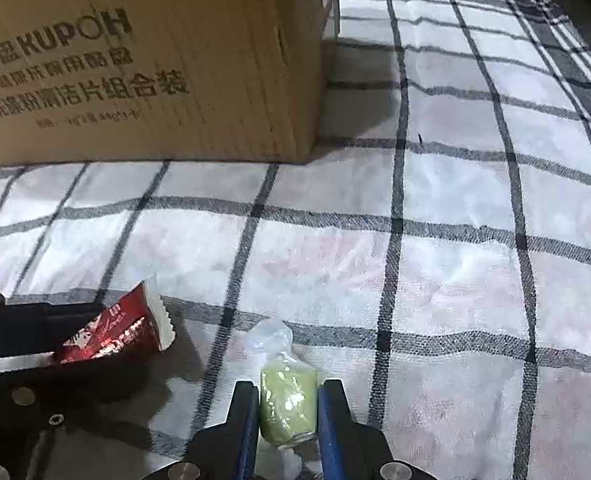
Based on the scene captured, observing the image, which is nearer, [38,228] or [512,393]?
[512,393]

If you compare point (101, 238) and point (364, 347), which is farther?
point (101, 238)

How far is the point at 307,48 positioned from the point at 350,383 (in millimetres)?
135

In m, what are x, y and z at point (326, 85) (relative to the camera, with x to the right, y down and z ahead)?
(0.018, -0.091, 0.234)

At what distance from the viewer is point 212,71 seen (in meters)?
0.160

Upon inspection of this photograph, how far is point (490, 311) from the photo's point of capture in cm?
14.7

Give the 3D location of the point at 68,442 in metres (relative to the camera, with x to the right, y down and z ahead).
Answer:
(-0.089, 0.077, 0.133)

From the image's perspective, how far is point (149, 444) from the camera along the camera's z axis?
5.17 inches

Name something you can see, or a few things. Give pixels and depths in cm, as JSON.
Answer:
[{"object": "cardboard box", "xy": [145, 57], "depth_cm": 15.6}, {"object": "green wrapped candy", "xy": [286, 404], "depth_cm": 11.9}, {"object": "checked cloth", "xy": [485, 247], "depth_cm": 16.4}]

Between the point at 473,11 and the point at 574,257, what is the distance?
0.259 metres

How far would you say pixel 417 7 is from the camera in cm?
31.0

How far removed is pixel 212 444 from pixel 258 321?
0.236 ft

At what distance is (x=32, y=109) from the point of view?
7.45 inches

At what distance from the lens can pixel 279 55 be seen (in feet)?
0.489

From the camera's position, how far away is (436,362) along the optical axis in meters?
0.139

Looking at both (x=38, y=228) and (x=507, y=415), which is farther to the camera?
(x=38, y=228)

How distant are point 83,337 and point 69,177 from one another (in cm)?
13.1

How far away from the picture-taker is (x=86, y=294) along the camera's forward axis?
17.2 cm
